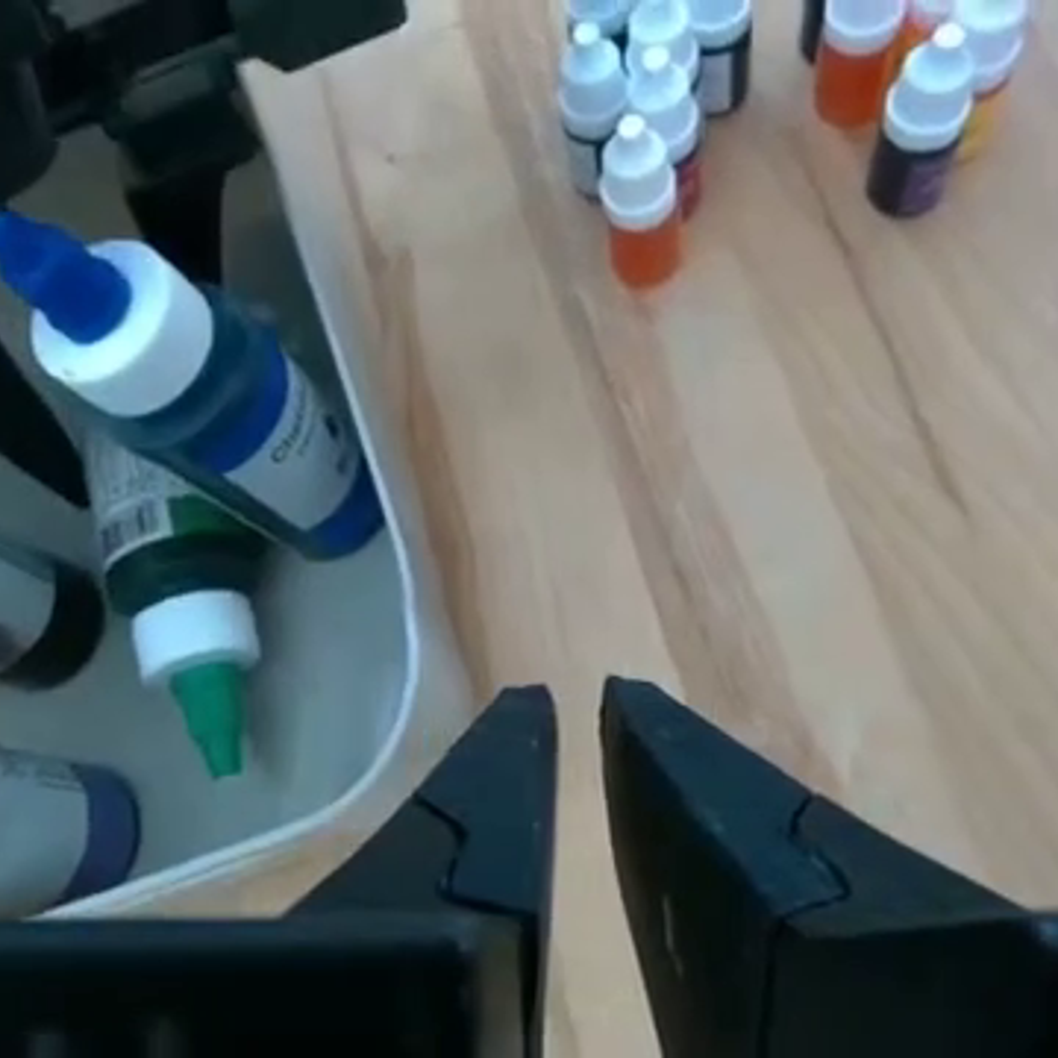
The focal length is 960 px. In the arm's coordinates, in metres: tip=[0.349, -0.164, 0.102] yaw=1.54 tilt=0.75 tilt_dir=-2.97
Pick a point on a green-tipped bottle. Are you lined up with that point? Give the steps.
Green-tipped bottle: pixel (183, 621)
Spot straight below the gripper: (615, 806)
Error right in the picture ≈ -0.091 m
Error up in the picture ≈ 0.038 m
Picture right, in the arm's axes = (cos(yaw), sin(yaw)) = (cos(1.54), sin(1.54)) = (0.031, 1.000)
Picture up, in the arm's axes = (-sin(yaw), cos(yaw)) = (-1.000, 0.031)
Move = error right · picture right + error up · picture up = -0.091 · (0.031, 1.000) + 0.038 · (-1.000, 0.031) = (-0.041, -0.090) m
Target = tip + move = (0.349, -0.164) + (-0.041, -0.090) = (0.308, -0.254) m
Length of the move = √((-0.041)² + (-0.090)²) = 0.099 m
Lined up (within 0.02 m)? 0.099 ≥ 0.02, so no
